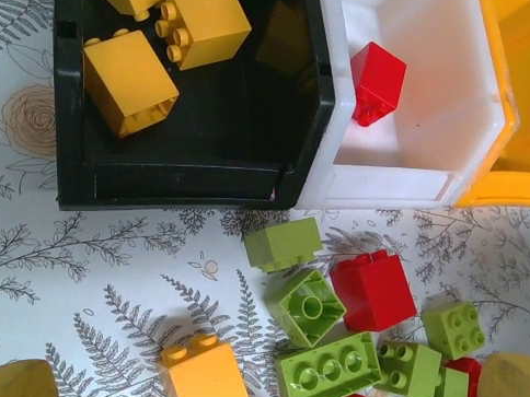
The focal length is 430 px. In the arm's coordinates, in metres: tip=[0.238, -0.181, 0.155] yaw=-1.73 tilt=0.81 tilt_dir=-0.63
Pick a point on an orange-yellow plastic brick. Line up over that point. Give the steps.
Orange-yellow plastic brick: pixel (200, 373)
Where the gripper would land: (145, 350)
Gap right in the picture ≈ 0.020 m
Gap up in the picture ≈ -0.009 m
Picture right, in the arm's axes = (cos(yaw), sin(yaw)) = (cos(-1.73), sin(-1.73)) = (-0.159, -0.987)
Picture up, in the arm's axes = (-sin(yaw), cos(yaw)) = (0.987, -0.159)
Move = gap right × picture right + gap up × picture up = 0.020 × (-0.159, -0.987) + (-0.009) × (0.987, -0.159) = (-0.012, -0.018) m
New position = tip + move = (0.238, -0.181) + (-0.012, -0.018) = (0.226, -0.199) m
Distance to move = √((-0.012)² + (-0.018)²) = 0.022 m
Lined up before moving (within 0.02 m)? 0.022 ≥ 0.02, so no
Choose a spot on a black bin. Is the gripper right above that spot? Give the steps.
Black bin: pixel (237, 142)
Where the gripper would land: (145, 350)
Gap right in the picture ≈ 0.046 m
Gap up in the picture ≈ 0.121 m
Picture right, in the arm's axes = (cos(yaw), sin(yaw)) = (cos(-1.73), sin(-1.73)) = (-0.159, -0.987)
Picture up, in the arm's axes = (-sin(yaw), cos(yaw)) = (0.987, -0.159)
Move = gap right × picture right + gap up × picture up = 0.046 × (-0.159, -0.987) + 0.121 × (0.987, -0.159) = (0.112, -0.065) m
New position = tip + move = (0.238, -0.181) + (0.112, -0.065) = (0.350, -0.246) m
Distance to move = √(0.112² + (-0.065)²) = 0.129 m
Lined up (within 0.02 m)? 0.129 ≥ 0.02, so no
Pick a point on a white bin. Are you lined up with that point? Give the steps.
White bin: pixel (414, 6)
Where the gripper would land: (145, 350)
Gap right in the picture ≈ 0.166 m
Gap up in the picture ≈ 0.232 m
Picture right, in the arm's axes = (cos(yaw), sin(yaw)) = (cos(-1.73), sin(-1.73)) = (-0.159, -0.987)
Picture up, in the arm's axes = (-sin(yaw), cos(yaw)) = (0.987, -0.159)
Move = gap right × picture right + gap up × picture up = 0.166 × (-0.159, -0.987) + 0.232 × (0.987, -0.159) = (0.203, -0.201) m
New position = tip + move = (0.238, -0.181) + (0.203, -0.201) = (0.441, -0.382) m
Distance to move = √(0.203² + (-0.201)²) = 0.286 m
Lined up (within 0.02 m)? 0.286 ≥ 0.02, so no
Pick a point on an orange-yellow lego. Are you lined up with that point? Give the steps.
Orange-yellow lego: pixel (203, 23)
Where the gripper would land: (145, 350)
Gap right in the picture ≈ 0.013 m
Gap up in the picture ≈ 0.172 m
Picture right, in the arm's axes = (cos(yaw), sin(yaw)) = (cos(-1.73), sin(-1.73)) = (-0.159, -0.987)
Picture up, in the arm's axes = (-sin(yaw), cos(yaw)) = (0.987, -0.159)
Move = gap right × picture right + gap up × picture up = 0.013 × (-0.159, -0.987) + 0.172 × (0.987, -0.159) = (0.168, -0.040) m
New position = tip + move = (0.238, -0.181) + (0.168, -0.040) = (0.406, -0.221) m
Distance to move = √(0.168² + (-0.040)²) = 0.173 m
Lined up (within 0.02 m)? 0.173 ≥ 0.02, so no
